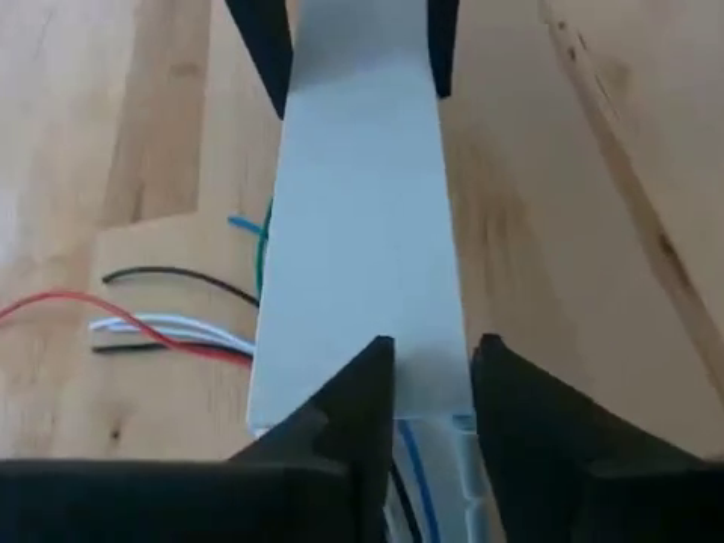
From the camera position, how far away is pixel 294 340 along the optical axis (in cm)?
11.1

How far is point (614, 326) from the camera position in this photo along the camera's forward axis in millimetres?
144

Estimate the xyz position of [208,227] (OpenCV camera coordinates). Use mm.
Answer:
(-58, -17, 189)

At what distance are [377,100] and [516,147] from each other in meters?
0.06

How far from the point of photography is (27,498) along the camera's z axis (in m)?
0.04

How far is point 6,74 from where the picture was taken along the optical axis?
25.9cm

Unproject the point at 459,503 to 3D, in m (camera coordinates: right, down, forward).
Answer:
(0.024, 0.056, 0.116)

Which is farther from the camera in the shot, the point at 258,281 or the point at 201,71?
the point at 201,71

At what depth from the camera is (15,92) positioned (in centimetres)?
25.0

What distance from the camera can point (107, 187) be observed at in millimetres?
208

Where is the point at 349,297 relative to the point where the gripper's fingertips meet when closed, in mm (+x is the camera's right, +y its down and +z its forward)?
(-18, -14, 6)

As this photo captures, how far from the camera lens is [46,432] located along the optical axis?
15.9 cm

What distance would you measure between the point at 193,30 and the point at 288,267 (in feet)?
0.63

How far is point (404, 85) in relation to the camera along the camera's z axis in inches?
5.93

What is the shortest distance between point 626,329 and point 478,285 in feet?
0.15

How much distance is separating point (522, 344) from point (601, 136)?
3.53 inches

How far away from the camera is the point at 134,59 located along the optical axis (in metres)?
0.25

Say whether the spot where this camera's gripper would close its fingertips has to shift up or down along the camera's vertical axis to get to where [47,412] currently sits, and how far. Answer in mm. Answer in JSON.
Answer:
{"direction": "down", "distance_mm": 26}

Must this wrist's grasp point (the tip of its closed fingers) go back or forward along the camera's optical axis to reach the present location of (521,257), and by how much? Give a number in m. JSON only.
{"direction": "forward", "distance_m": 0.052}

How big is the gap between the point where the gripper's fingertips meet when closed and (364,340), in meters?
0.01

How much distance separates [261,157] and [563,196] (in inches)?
4.65

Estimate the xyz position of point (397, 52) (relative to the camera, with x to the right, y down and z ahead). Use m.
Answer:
(0.012, -0.072, 0.160)

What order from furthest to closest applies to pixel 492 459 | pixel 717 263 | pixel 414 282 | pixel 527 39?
pixel 527 39 > pixel 717 263 > pixel 414 282 > pixel 492 459

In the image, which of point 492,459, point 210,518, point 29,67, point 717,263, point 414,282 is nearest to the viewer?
point 210,518

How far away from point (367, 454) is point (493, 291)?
0.10 meters

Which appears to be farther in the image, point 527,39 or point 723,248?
point 527,39

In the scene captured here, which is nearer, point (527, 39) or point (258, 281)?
point (258, 281)
